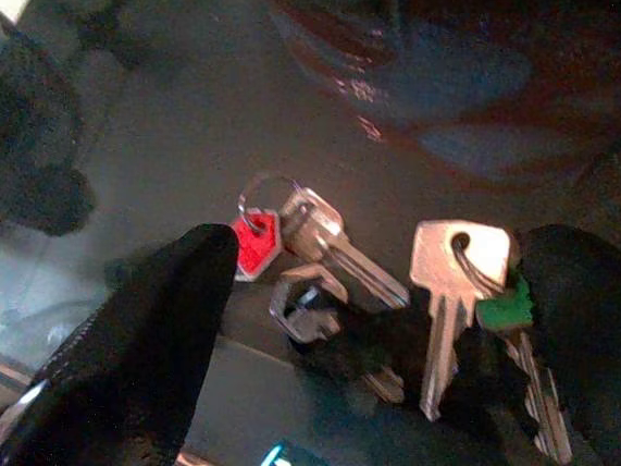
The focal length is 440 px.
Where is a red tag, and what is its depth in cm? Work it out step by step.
Position in the image: (262, 247)
Opposite edges: (255, 209), (259, 274)
Size in pixels = √((259 - 255)² + (274 - 209)²) = 65 px
Physical size ≈ 2.1 cm
Depth = focal length · physical size / size in pixels = 440 · 2.1 / 65 = 14.2 cm
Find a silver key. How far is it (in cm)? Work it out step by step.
Position in the image: (312, 234)
Opposite edges: (284, 206), (402, 305)
Size in pixels = √((402 - 284)² + (305 - 206)²) = 154 px
Physical size ≈ 4.8 cm
Depth = focal length · physical size / size in pixels = 440 · 4.8 / 154 = 13.7 cm
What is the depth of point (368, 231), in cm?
14.3
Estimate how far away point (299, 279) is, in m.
0.135
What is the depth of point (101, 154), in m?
0.186
